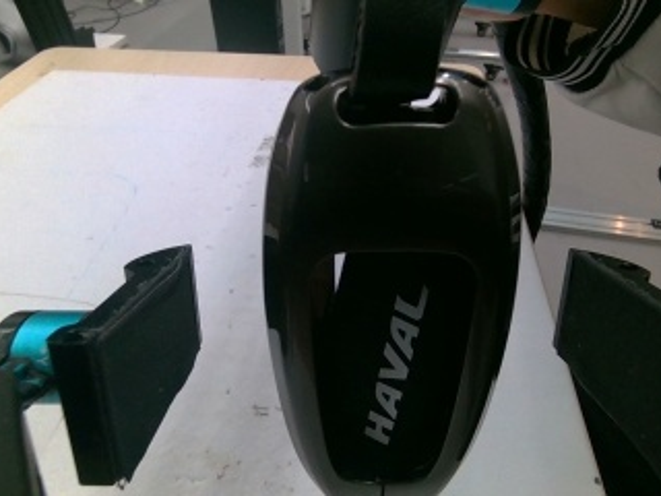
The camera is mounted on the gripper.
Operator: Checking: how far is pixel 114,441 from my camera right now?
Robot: The camera is 67 mm from pixel 114,441.
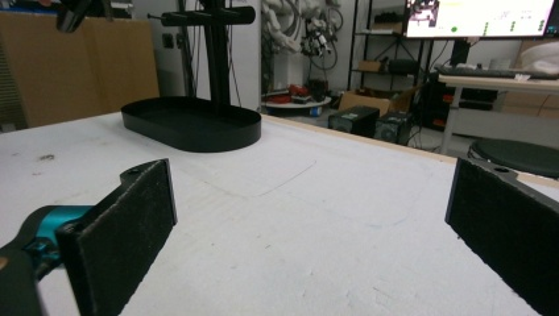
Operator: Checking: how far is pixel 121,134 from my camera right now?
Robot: The camera is 478 mm from pixel 121,134.
